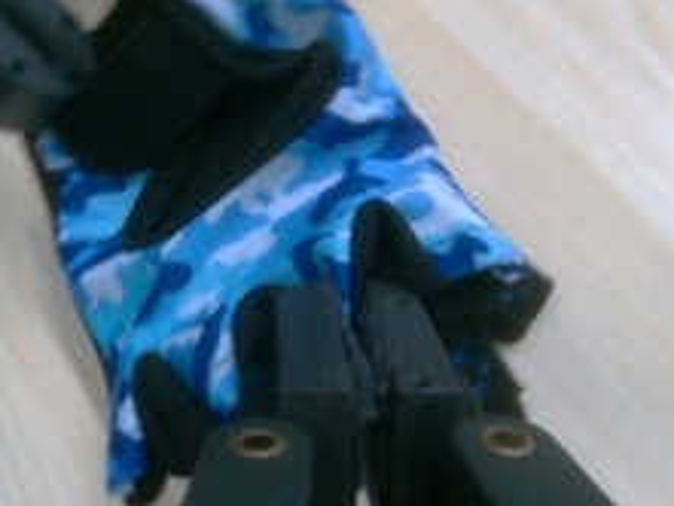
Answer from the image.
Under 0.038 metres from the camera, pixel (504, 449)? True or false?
False.
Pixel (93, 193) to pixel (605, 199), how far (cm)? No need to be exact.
About 14 centimetres.
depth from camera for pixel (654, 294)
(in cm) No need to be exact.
About 19 centimetres.
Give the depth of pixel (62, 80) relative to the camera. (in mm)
About 122 millimetres.
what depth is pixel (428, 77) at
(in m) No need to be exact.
About 0.22 metres.
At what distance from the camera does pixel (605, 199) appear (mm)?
About 201 millimetres.
